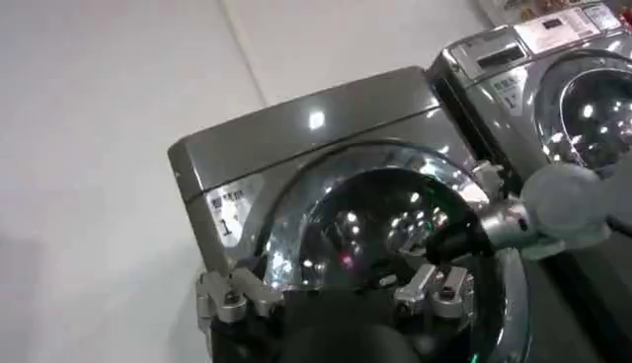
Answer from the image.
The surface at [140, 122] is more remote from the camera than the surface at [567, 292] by 78 centimeters.
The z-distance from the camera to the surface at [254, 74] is 162 centimeters.
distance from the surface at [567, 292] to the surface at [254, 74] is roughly 147 centimeters
